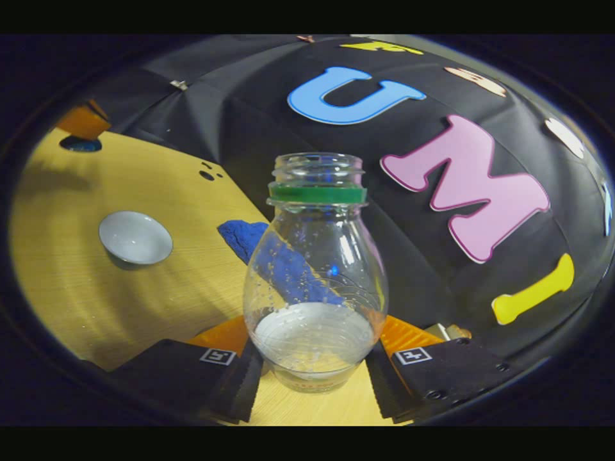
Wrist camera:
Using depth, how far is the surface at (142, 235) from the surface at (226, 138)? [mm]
597 millimetres or so.
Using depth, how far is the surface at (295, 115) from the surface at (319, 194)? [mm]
627 millimetres or so.
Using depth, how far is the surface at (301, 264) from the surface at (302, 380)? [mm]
74 millimetres or so.
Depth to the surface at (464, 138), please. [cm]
The camera is 36.6 centimetres from the surface at (464, 138).
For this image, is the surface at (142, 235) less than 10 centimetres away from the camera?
No.
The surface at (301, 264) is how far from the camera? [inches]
The surface at (301, 264) sits about 3.0 inches away.
